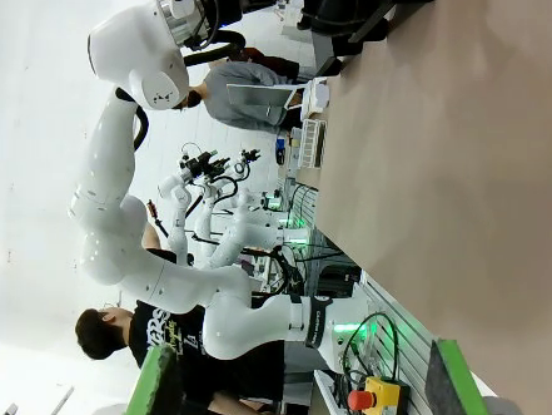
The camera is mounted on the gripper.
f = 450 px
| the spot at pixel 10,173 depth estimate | 4314 millimetres. |
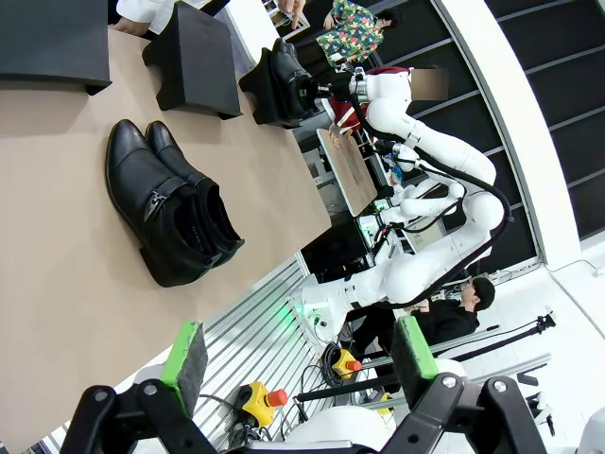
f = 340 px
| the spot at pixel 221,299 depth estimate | 589 millimetres. |
